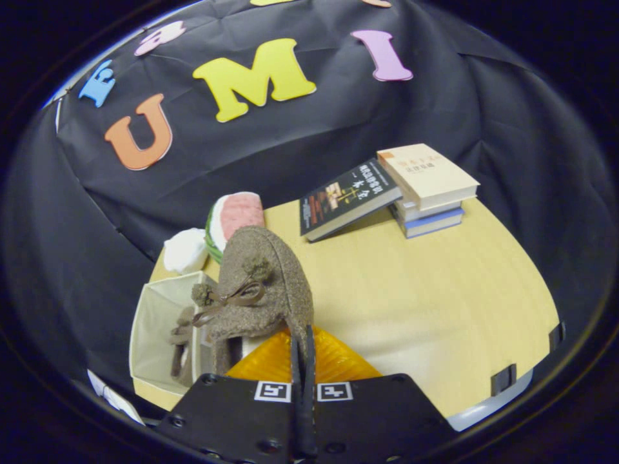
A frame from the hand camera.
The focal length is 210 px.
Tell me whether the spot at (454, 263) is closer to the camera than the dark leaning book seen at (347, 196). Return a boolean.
True

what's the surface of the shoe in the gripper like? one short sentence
It's a speckled grey-brown, woolly-looking fabric.

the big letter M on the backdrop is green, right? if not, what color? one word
Yellow

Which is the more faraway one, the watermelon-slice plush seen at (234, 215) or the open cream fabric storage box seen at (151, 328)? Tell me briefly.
The watermelon-slice plush is the more distant one.

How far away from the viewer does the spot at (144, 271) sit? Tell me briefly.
Estimated at 866 mm.

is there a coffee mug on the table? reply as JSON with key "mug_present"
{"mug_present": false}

